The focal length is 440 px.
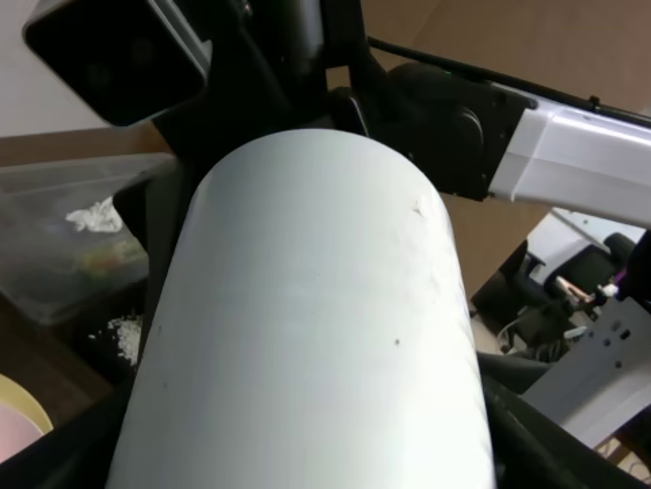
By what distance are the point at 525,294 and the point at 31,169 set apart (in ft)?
11.811

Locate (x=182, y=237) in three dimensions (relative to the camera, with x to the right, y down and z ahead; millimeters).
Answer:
(-32, -2, 98)

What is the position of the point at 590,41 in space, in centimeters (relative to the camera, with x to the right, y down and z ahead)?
(44.4, -34.0, 75.6)

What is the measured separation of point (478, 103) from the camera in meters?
0.225

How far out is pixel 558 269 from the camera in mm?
3449

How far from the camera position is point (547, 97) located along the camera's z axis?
0.854 ft

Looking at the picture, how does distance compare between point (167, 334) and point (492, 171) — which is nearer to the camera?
point (167, 334)

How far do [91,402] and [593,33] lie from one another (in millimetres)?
905

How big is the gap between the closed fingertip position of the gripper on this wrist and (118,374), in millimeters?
418

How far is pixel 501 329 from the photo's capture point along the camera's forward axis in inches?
141.45

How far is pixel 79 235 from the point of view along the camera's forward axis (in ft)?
1.838

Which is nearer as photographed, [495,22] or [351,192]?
[351,192]

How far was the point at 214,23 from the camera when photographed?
0.154 m

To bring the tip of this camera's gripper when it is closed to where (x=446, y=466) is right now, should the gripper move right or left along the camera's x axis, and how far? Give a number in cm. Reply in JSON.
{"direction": "right", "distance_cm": 2.3}

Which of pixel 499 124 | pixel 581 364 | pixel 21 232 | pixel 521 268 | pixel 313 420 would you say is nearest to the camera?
pixel 313 420

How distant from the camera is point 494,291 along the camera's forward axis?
359.9cm

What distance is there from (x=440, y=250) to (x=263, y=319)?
4.3 cm

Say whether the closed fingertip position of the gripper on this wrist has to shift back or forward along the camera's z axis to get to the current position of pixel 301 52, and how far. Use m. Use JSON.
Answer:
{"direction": "forward", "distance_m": 0.104}

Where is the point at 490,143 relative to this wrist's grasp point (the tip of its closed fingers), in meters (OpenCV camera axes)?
(0.091, -0.087, 0.139)

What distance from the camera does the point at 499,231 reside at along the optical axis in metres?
0.920

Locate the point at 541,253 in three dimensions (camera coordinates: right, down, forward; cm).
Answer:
(171.5, 7.0, 358.1)

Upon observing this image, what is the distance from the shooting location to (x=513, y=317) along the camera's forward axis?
3546 millimetres

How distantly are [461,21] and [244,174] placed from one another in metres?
0.845

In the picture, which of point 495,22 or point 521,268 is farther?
point 521,268

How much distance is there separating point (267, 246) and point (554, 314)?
12.321 feet

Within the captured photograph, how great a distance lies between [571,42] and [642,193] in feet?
2.075

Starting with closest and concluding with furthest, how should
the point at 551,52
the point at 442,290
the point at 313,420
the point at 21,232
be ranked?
the point at 313,420
the point at 442,290
the point at 21,232
the point at 551,52
